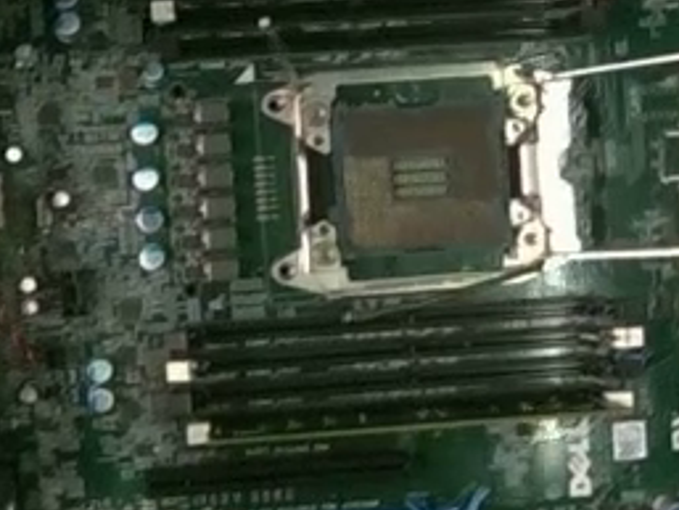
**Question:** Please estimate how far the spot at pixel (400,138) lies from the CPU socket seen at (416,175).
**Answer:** 0.5 inches

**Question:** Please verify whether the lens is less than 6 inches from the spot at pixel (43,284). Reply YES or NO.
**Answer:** NO

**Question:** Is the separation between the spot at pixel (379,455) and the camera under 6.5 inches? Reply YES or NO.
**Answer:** NO

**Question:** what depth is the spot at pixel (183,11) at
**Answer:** 13.4 inches

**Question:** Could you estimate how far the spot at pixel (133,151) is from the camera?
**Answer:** 13.5 inches

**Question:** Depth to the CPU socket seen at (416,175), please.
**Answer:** 14.2 inches

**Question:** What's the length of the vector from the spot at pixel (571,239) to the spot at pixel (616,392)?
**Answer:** 2.2 inches

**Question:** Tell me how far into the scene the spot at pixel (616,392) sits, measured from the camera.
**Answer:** 14.6 inches

